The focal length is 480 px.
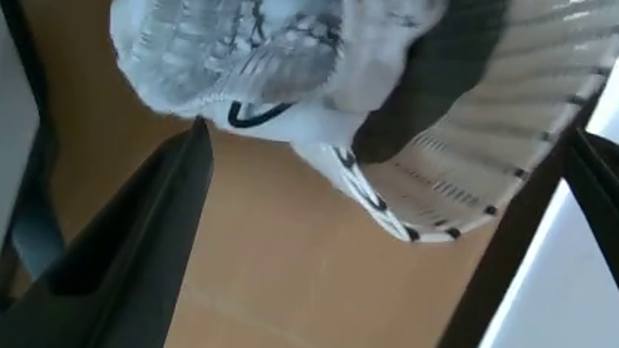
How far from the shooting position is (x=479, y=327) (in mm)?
841

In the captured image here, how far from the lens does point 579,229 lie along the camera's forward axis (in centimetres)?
77.6

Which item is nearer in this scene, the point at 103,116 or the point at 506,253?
the point at 103,116

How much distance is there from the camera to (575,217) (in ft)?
2.61

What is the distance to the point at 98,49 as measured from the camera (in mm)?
618

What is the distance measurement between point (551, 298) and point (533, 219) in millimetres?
153

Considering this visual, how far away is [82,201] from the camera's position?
645mm

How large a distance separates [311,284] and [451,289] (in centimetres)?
27.3

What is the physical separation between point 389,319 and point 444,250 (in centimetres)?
15.5

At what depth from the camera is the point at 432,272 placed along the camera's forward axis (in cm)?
84.2

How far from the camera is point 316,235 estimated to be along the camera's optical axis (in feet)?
2.48

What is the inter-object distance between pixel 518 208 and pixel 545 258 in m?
0.12

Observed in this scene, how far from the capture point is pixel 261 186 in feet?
2.34

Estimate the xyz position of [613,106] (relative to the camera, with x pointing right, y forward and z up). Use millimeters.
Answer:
(536, 799, 119)

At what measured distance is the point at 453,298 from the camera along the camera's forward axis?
868 mm

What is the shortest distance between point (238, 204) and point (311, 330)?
247 millimetres

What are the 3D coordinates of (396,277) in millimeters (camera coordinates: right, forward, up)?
(151, 819, -177)

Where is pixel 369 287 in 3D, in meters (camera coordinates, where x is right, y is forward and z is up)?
(0.103, 0.806, -0.191)

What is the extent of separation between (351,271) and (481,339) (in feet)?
0.89
